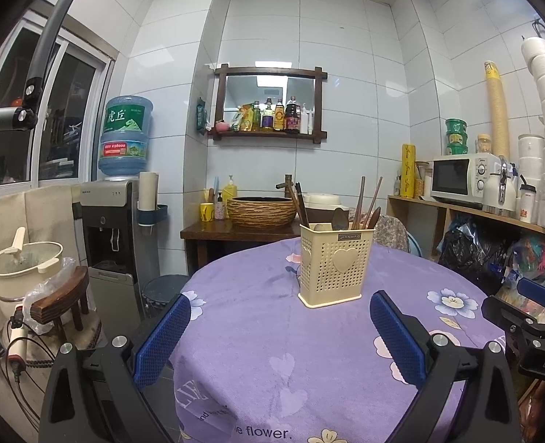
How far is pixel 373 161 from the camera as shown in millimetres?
1438

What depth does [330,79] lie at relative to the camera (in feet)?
4.385

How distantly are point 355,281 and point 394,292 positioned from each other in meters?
0.125

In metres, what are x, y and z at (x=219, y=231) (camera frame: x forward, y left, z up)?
(1.057, 0.254, -0.048)

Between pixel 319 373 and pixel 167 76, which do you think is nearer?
pixel 319 373

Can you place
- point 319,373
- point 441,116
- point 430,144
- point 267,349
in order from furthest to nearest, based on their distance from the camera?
point 430,144, point 441,116, point 267,349, point 319,373

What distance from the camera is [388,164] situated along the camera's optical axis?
144.0cm

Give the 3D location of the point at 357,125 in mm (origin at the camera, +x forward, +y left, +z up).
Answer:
(1396, -594, 680)

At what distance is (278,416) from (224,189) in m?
1.323

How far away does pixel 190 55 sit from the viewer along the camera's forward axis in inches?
36.47

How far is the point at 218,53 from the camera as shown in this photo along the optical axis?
1.287 m

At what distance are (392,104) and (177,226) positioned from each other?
1.689 meters

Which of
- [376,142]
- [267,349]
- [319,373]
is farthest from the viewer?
[376,142]

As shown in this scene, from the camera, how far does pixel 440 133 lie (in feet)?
3.415

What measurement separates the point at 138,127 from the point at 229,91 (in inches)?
30.46

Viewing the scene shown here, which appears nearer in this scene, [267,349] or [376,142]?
[267,349]

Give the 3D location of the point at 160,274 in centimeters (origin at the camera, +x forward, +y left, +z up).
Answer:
(113.2, 64.0, -29.5)

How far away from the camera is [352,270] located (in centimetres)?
41.6

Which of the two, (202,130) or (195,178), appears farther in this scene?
(195,178)

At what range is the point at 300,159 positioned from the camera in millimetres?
1437

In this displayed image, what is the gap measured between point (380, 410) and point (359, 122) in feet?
5.277

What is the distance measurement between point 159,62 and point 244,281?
4.196 ft

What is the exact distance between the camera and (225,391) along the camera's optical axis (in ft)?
0.667
